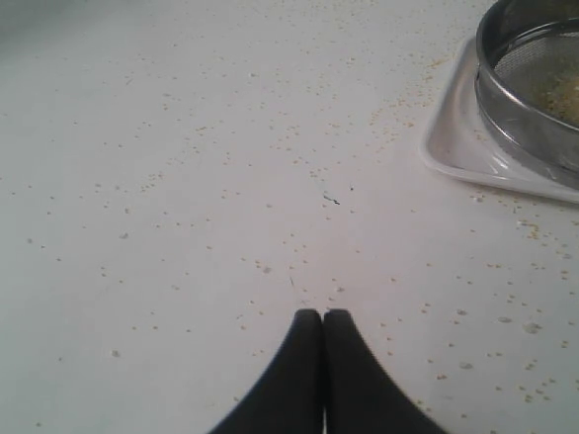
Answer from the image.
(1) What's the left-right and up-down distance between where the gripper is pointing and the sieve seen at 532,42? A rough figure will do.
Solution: 18 centimetres right / 6 centimetres up
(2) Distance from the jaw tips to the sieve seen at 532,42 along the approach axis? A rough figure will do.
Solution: approx. 32 centimetres
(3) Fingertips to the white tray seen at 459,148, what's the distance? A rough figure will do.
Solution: approx. 26 centimetres
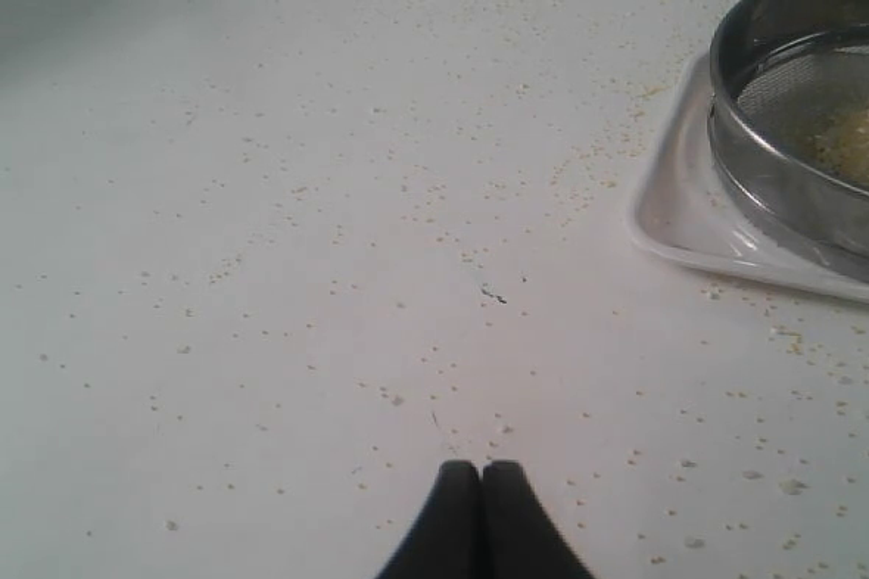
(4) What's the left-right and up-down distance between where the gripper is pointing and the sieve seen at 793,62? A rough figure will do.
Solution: 18 centimetres right / 6 centimetres up
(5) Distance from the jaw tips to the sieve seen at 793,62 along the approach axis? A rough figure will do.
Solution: approx. 32 centimetres
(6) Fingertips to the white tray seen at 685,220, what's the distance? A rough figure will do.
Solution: approx. 26 centimetres
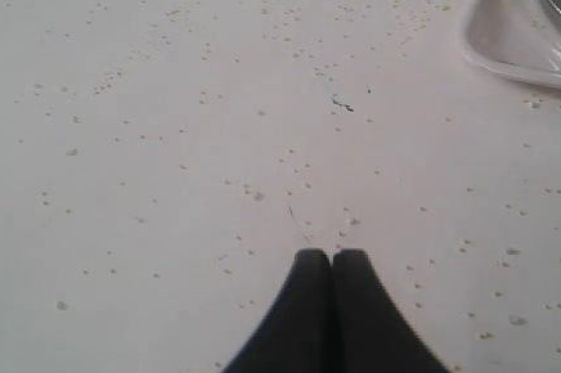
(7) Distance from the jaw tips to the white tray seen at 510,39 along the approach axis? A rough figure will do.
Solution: approx. 24 centimetres
